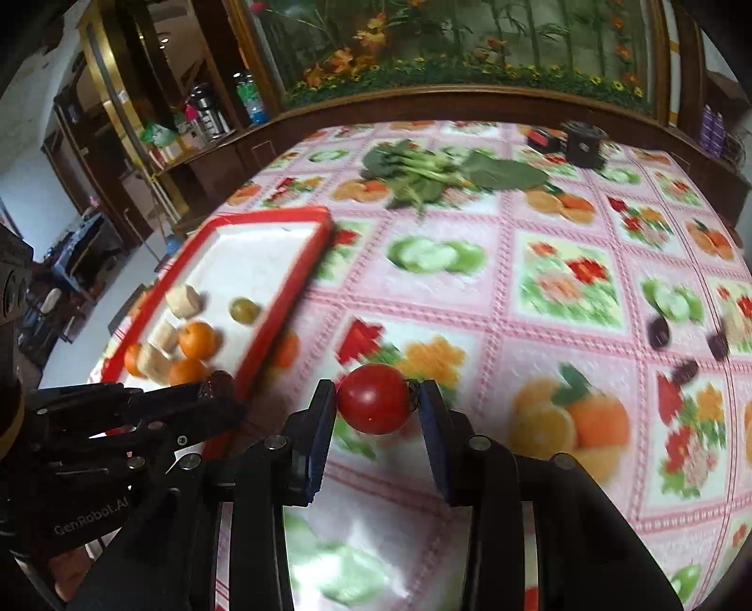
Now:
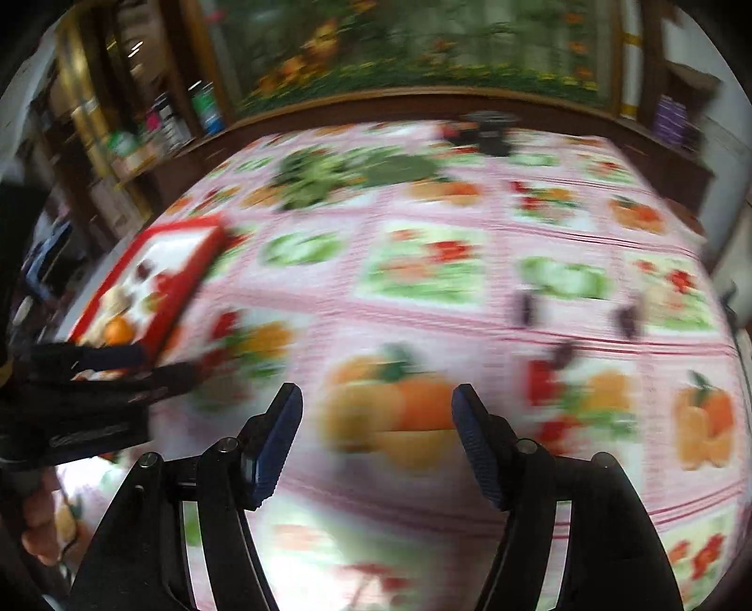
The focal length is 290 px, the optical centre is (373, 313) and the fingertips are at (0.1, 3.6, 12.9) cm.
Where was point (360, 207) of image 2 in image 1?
[482, 213]
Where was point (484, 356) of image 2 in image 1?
[635, 377]
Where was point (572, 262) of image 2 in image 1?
[677, 286]
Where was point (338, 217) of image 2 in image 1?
[463, 223]
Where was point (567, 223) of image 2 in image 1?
[664, 246]
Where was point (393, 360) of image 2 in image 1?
[573, 380]
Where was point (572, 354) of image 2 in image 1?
[688, 373]
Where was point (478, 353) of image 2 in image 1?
[632, 374]
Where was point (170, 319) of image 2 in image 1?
[279, 327]
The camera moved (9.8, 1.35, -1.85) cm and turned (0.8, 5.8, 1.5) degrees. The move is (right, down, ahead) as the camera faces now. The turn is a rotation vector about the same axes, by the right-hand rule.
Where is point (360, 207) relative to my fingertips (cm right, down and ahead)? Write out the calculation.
Same point in image 1: (482, 213)
Lens distortion: too large to triangulate
Depth ≈ 29.5 cm
Right of the camera ≈ -1.4 cm
Down from the camera ≈ -11.3 cm
From the fingertips = (right, down, depth) - fingertips = (-1.4, -11.3, 29.5) - (0.1, 3.6, 12.9) = (-1.5, -14.9, 16.6) cm
Would the fingertips close on that exact spot? no
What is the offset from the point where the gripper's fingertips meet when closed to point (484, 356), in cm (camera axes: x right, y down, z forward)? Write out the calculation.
Same point in image 1: (635, 377)
Lens distortion: too large to triangulate
Depth ≈ 17.1 cm
Right of the camera ≈ 7.0 cm
Down from the camera ≈ 2.7 cm
From the fingertips = (right, down, depth) - fingertips = (7.0, 2.7, 17.1) - (0.1, 3.6, 12.9) = (6.9, -0.9, 4.2) cm
Would the fingertips close on that exact spot? no
